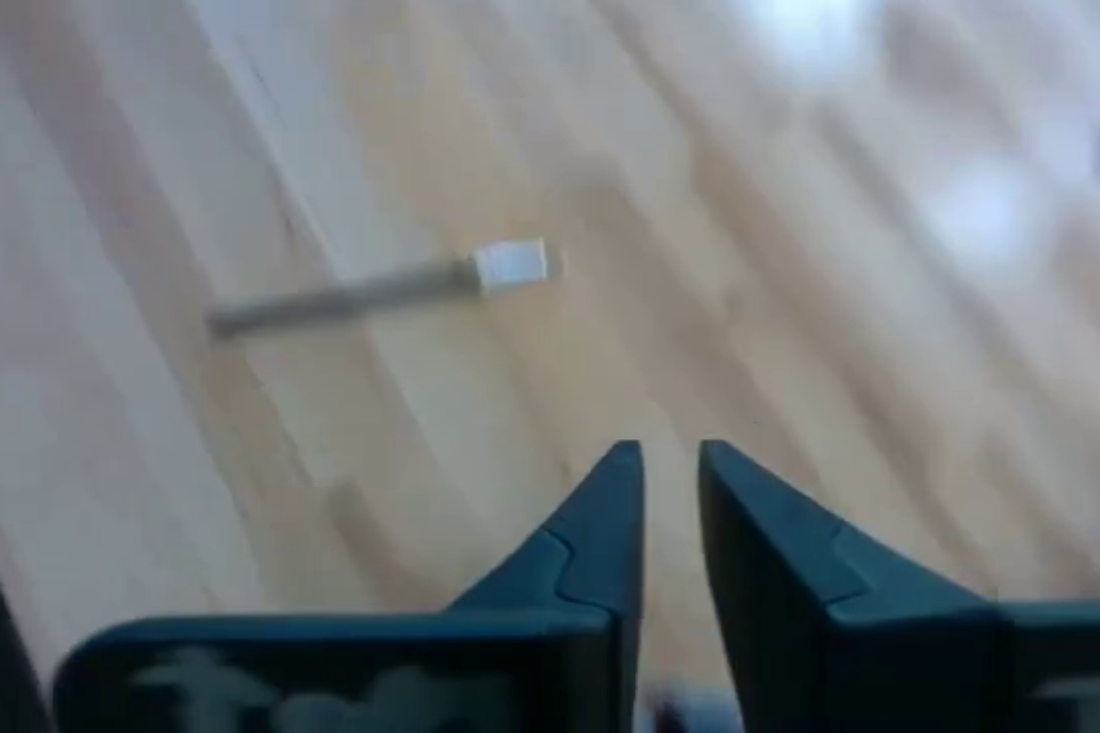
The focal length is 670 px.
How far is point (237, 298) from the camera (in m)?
0.26
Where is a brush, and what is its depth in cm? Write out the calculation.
Pixel: (504, 265)
Edge pixels: (214, 334), (549, 254)
Apparent size = √((549 - 214)² + (334 - 254)²) = 344 px
Physical size ≈ 13.6 cm
Depth = focal length · physical size / apparent size = 670 · 13.6 / 344 = 26.5 cm
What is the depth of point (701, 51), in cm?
34.7
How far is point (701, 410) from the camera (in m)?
0.28
